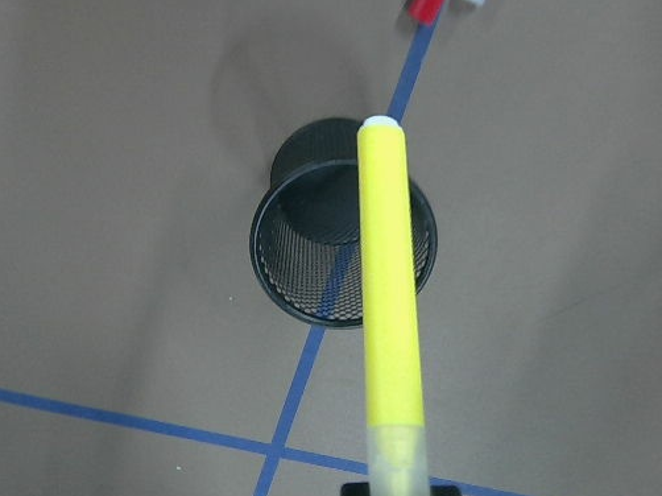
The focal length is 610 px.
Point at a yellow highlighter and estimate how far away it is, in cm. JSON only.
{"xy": [398, 478], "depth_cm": 14.1}
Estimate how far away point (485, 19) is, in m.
0.357
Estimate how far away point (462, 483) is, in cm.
46.9
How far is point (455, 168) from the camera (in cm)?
38.6
